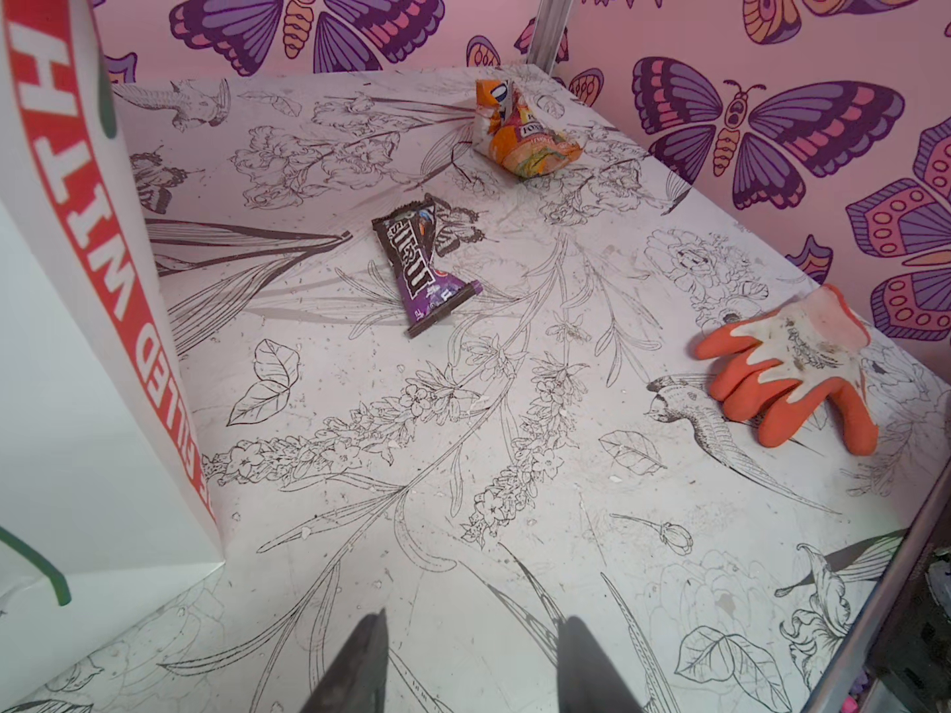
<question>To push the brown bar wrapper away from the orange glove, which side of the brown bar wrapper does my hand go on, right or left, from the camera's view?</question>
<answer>right</answer>
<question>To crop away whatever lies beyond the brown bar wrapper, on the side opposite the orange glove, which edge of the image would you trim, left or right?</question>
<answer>left</answer>
